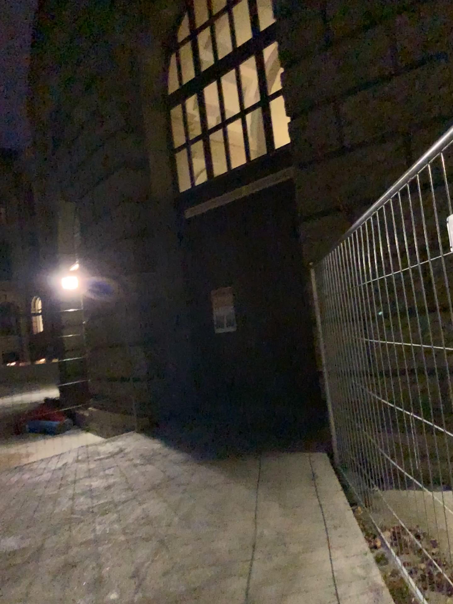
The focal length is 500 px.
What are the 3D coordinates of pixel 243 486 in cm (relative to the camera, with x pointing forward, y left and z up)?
(395, -14, -149)

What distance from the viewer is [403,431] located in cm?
211

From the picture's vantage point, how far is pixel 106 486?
441 cm

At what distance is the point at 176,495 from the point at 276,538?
1134 mm

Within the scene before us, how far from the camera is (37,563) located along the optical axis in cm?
307

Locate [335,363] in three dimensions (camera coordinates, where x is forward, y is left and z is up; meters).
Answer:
(3.82, -0.83, -0.52)

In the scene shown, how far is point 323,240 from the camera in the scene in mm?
4711

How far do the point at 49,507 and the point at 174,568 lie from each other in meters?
1.74

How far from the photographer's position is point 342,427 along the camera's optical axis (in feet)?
12.2

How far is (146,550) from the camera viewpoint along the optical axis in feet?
10.1

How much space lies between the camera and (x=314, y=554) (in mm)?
2771

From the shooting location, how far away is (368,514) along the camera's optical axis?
2904 mm

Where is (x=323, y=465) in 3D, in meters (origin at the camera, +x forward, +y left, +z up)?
(4.21, -0.82, -1.42)

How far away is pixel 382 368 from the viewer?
233 cm
